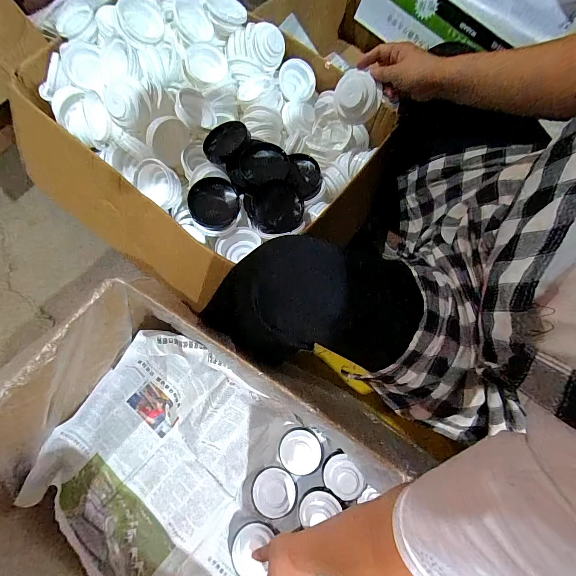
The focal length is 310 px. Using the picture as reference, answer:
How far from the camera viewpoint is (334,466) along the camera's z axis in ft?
1.968

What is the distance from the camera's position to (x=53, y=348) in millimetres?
432

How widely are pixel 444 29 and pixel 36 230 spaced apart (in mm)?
1337

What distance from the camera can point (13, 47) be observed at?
0.756m

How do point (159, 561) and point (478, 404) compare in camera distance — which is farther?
point (159, 561)

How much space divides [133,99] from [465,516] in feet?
2.166

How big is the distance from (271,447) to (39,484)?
43.1cm

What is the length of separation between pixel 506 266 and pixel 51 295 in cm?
95.4

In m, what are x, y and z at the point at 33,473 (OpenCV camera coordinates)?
(-0.467, 0.340, 0.545)

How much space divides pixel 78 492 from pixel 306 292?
578mm

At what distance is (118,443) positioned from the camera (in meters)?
0.611

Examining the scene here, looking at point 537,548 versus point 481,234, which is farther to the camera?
point 481,234

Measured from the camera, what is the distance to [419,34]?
982 millimetres

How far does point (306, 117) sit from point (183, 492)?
0.790m

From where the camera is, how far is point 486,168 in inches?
19.06

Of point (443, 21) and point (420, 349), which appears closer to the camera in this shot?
point (420, 349)

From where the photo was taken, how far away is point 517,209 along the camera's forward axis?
320mm

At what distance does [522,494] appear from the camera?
0.193 meters

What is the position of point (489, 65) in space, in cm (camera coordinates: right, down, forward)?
(27.1, -30.1, 44.7)

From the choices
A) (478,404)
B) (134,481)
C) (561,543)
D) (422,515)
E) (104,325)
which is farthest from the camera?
(134,481)

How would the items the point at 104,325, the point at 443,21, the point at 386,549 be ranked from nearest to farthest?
1. the point at 386,549
2. the point at 104,325
3. the point at 443,21

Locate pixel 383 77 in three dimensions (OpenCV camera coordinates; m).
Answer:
(0.147, -0.329, 0.507)

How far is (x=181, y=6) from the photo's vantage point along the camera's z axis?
2.033 feet
